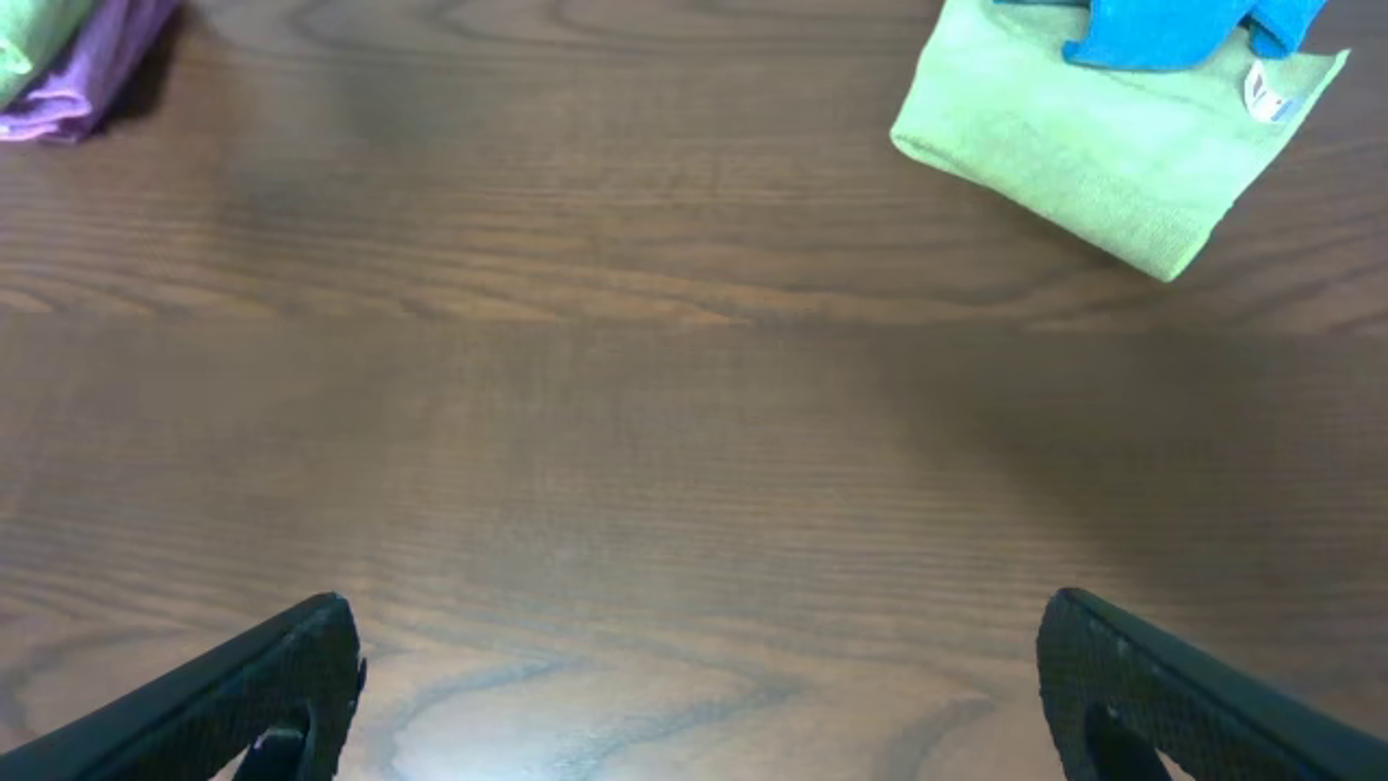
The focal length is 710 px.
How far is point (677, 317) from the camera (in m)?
0.389
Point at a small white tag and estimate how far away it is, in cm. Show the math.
Location: (1269, 107)
Endpoints: (1247, 78), (1281, 117)
Size in pixels = √((1281 − 1247)² + (117 − 78)²) = 52 px
Real size ≈ 2.9 cm
Depth = focal length × real size / size in pixels = 710 × 2.9 / 52 = 39.6 cm
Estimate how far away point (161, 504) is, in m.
0.386
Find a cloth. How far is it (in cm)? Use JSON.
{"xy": [59, 107], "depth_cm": 45.9}
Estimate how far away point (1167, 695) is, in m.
0.071
